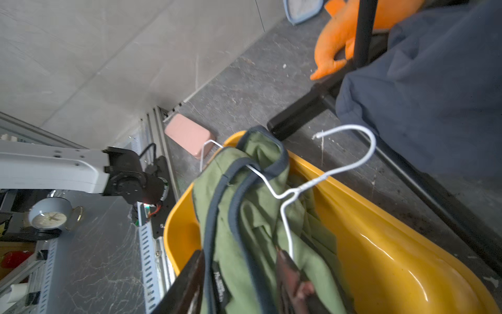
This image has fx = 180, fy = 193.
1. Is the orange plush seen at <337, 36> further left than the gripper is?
no
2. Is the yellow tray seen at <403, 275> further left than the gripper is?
no
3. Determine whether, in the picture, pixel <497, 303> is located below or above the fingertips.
In the picture, pixel <497, 303> is below the fingertips.
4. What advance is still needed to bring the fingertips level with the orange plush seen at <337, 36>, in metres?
I'd say 0.347 m.
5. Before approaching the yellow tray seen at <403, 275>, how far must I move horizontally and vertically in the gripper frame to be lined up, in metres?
Move 0.196 m to the right and 0.127 m down.
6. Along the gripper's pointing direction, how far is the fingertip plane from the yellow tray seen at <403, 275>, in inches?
2.8 in.
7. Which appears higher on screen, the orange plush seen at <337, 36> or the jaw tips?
The orange plush seen at <337, 36> is higher in the picture.
